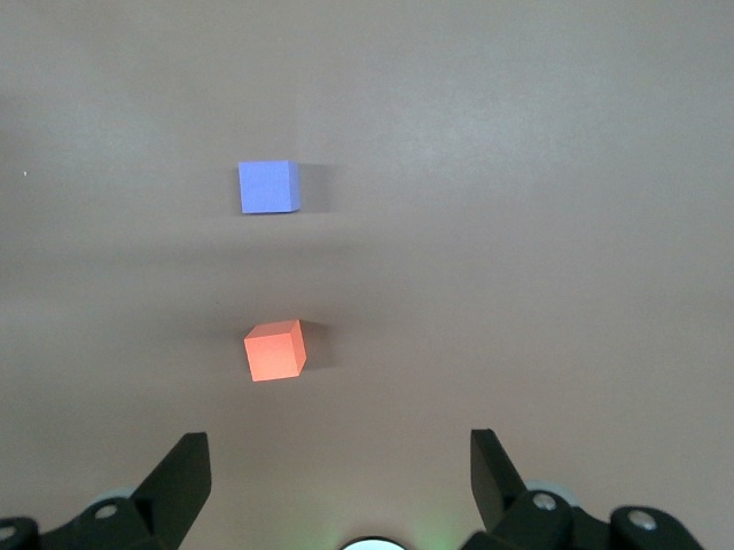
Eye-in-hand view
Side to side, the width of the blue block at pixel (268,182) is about 6.8 centimetres.
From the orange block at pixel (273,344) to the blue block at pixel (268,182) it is 20.3 centimetres.
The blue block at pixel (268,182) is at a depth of 52.3 centimetres.
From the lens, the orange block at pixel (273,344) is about 57.0 centimetres away.
